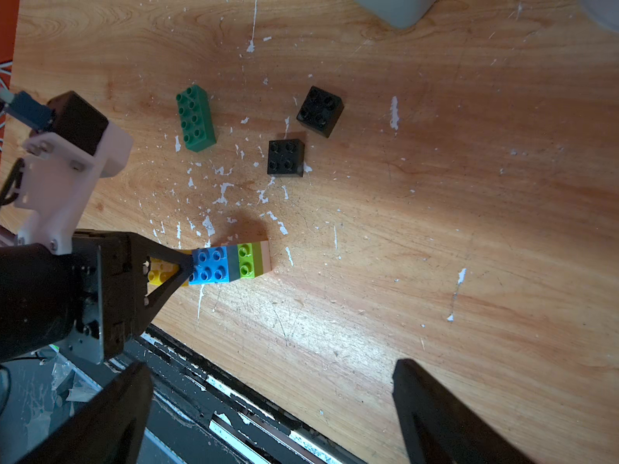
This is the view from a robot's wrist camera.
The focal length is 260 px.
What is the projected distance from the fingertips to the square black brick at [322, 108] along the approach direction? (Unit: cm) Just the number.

20.0

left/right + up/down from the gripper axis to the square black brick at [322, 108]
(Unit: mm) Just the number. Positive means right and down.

45, -71

